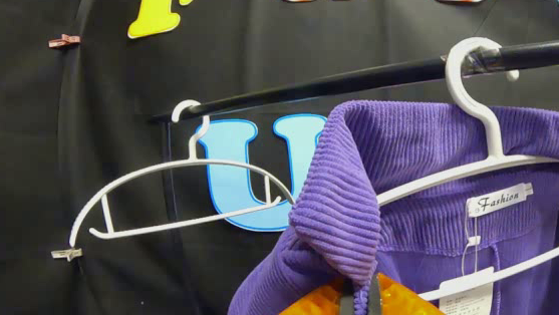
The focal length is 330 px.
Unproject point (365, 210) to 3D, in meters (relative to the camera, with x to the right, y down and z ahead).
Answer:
(0.035, 0.026, 0.129)

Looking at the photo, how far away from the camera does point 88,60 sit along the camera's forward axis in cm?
83.4

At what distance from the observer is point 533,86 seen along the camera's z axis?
22.79 inches

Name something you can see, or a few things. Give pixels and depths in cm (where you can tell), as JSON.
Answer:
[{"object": "purple ribbed garment", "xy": [420, 163], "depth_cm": 16.6}, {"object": "paper tag", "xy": [468, 297], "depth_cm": 15.3}, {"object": "white hanger", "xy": [490, 163]}]

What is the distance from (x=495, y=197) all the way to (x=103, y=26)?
107.9 cm

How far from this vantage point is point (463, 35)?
2.124ft

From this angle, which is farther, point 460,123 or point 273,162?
point 273,162

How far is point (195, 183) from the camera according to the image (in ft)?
2.570

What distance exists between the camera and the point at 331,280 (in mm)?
136

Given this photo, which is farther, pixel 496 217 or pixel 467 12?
pixel 467 12

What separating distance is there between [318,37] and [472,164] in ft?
2.129

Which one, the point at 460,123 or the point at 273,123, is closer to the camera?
the point at 460,123

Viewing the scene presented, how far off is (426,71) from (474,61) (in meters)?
0.037

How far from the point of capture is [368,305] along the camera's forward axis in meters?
0.112

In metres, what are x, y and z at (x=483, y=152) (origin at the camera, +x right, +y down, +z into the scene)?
(0.123, -0.001, 0.167)

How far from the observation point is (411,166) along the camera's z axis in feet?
0.546

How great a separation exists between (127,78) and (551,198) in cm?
93.9

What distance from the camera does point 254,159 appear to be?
0.752 meters
